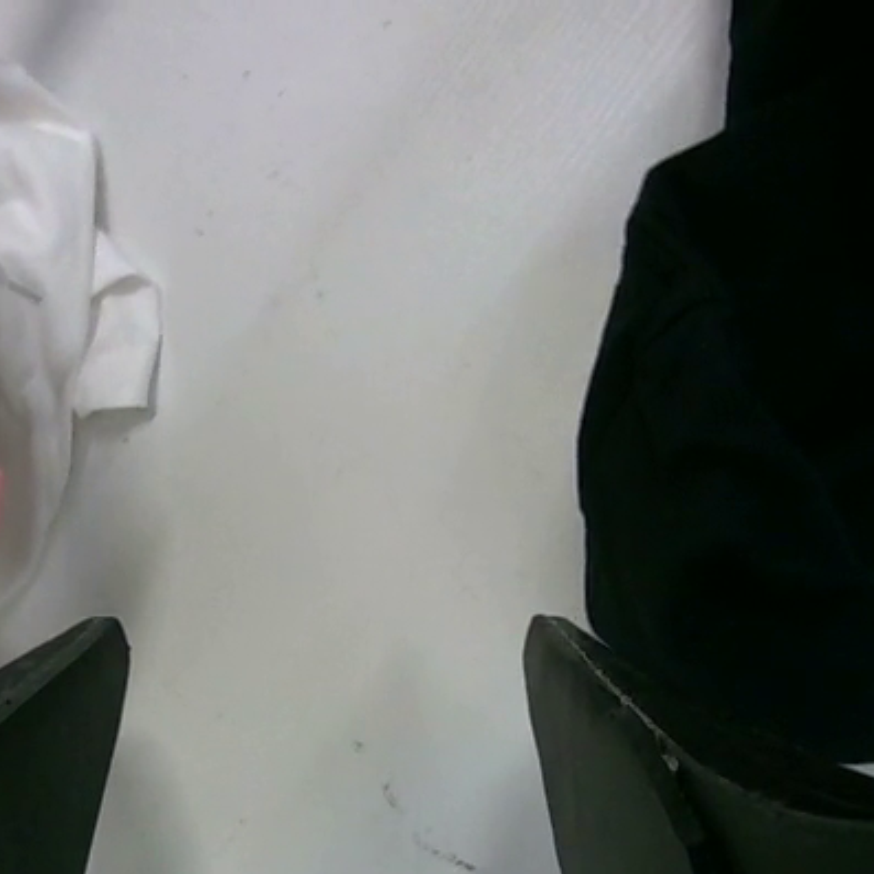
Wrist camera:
remaining stroke from fingertips to the black fabric at (815, 441) - 0.086 m
fingertip-to-black fabric at (815, 441) lateral offset - 0.132 m right
